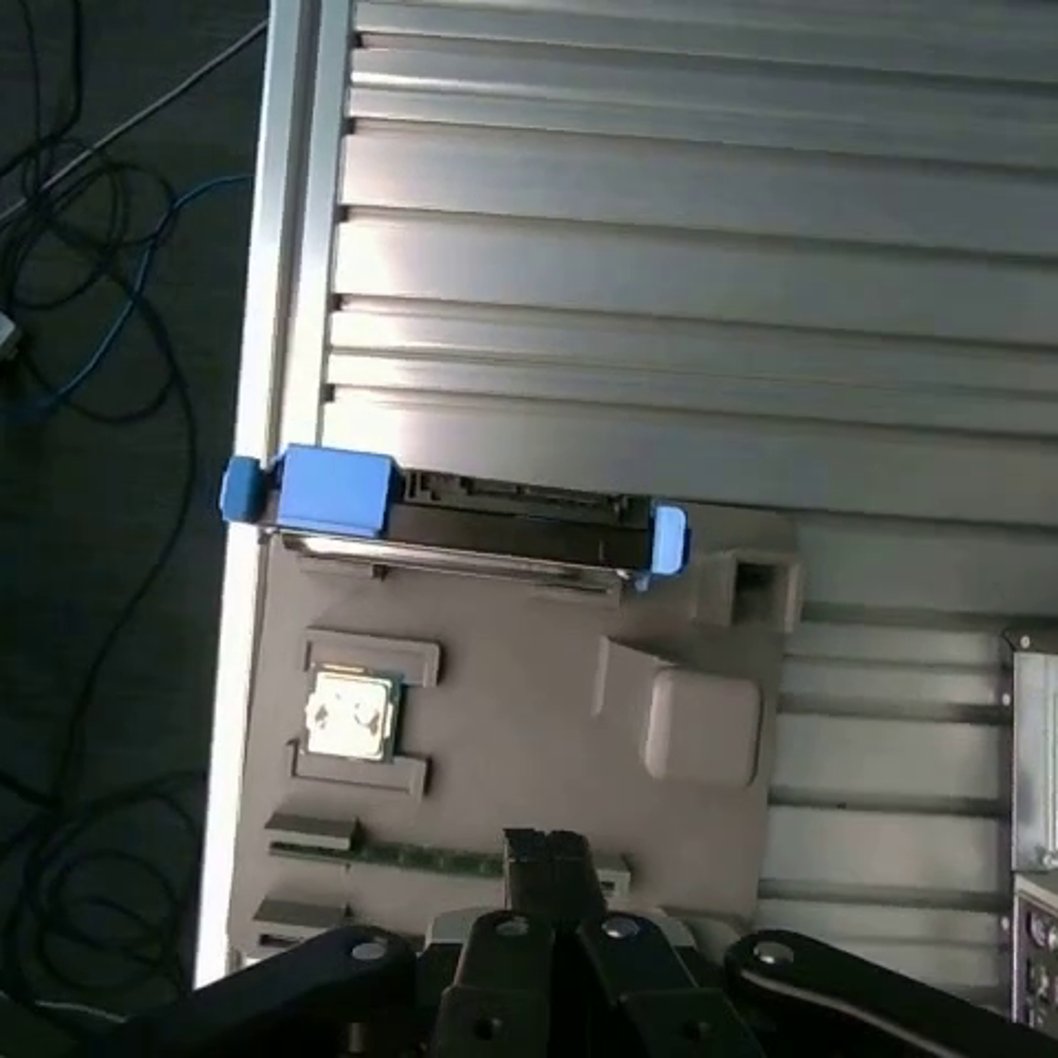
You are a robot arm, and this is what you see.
| the processor chip grasp width (centimeters) | 3.6 |
| the processor chip z distance from camera (centimeters) | 35.2 |
